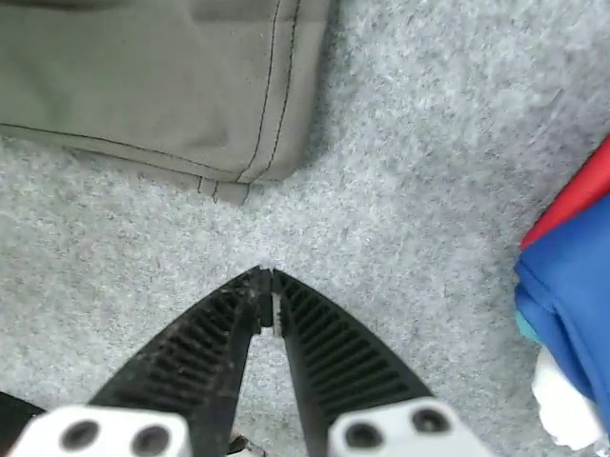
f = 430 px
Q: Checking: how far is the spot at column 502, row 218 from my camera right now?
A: About 18.6 cm from the camera.
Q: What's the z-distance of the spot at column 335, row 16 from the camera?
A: The depth is 15.3 cm.
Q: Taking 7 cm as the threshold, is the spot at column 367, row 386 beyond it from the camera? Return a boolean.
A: True
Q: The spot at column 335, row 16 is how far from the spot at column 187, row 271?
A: About 12.8 cm, straight-line.
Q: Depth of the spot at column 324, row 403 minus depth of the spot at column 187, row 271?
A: That's about -12.1 cm.
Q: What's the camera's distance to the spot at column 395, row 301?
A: About 20.7 cm from the camera.
